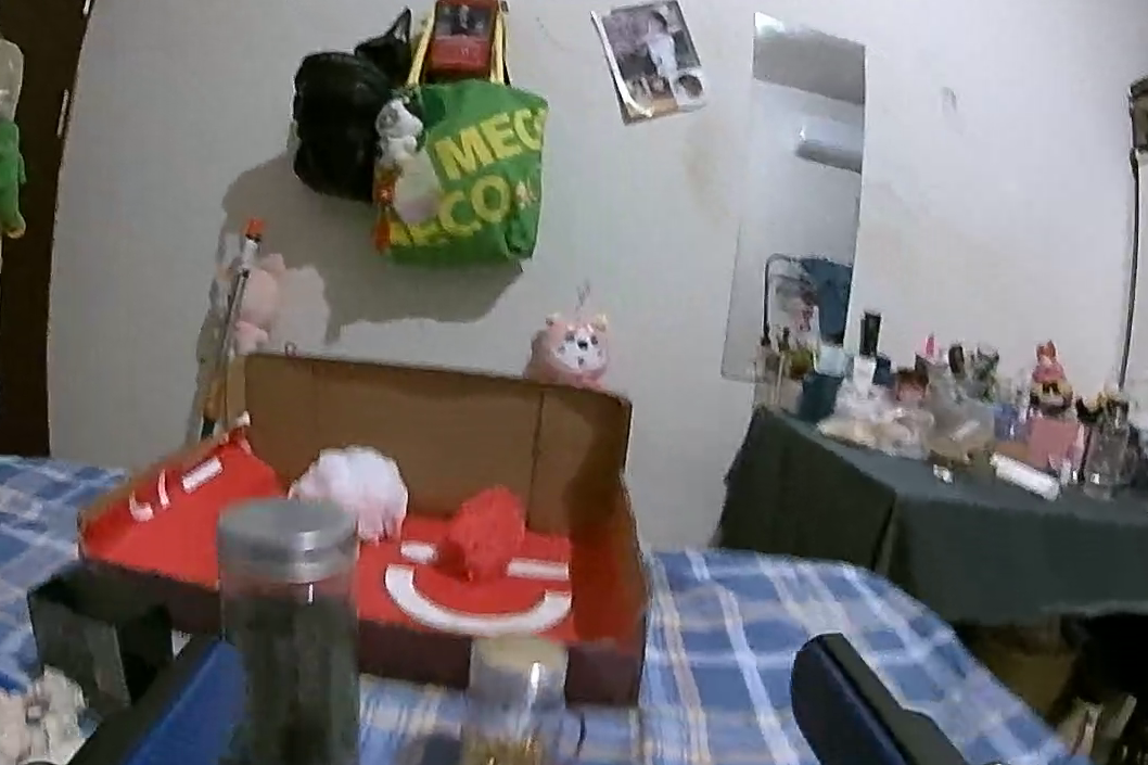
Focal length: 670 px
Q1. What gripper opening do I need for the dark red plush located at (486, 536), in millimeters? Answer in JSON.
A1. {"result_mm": 58}

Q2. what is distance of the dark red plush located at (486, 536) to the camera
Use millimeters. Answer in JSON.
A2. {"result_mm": 497}

